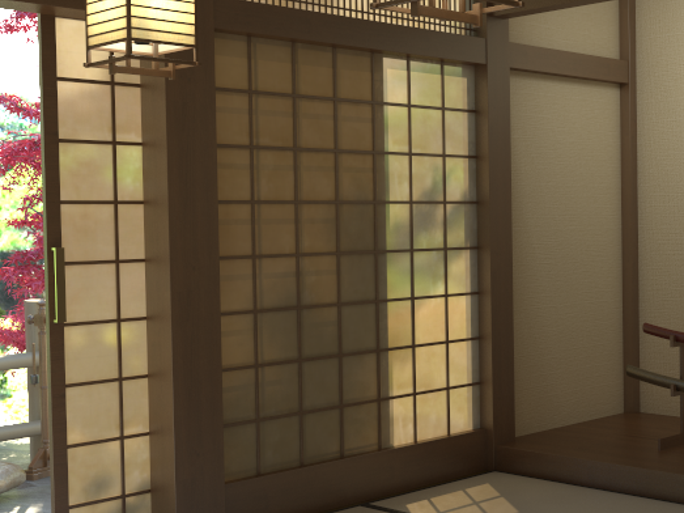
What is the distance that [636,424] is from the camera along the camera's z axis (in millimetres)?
6837

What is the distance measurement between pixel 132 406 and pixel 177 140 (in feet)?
3.78

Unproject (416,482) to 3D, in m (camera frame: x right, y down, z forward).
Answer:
(0.39, 1.17, 6.00)

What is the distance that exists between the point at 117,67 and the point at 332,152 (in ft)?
8.18

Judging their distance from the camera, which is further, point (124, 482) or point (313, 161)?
point (313, 161)

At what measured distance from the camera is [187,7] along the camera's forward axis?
10.7ft

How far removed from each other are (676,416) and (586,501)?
5.89 ft

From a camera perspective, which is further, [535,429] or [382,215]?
[535,429]

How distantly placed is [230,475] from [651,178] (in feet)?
11.2

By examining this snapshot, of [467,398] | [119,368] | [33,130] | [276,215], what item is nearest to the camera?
[119,368]

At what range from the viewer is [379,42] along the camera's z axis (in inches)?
226

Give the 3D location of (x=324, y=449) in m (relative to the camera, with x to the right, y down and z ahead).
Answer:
(-0.08, 0.94, 5.65)

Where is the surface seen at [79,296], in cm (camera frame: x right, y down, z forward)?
(-108, 17, 490)

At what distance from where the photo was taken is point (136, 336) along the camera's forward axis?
5.08 meters

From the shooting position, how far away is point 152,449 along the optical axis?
5.09m

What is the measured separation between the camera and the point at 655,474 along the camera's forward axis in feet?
18.3

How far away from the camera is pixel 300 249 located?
18.1 ft

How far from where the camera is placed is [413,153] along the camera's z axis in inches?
237

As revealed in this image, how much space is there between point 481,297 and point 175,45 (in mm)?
3443

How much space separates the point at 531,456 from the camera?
20.2 ft

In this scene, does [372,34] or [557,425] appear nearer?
[372,34]

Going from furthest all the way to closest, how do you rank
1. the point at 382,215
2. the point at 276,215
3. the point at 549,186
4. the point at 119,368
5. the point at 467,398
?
the point at 549,186 → the point at 467,398 → the point at 382,215 → the point at 276,215 → the point at 119,368

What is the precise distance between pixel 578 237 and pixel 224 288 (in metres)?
2.61
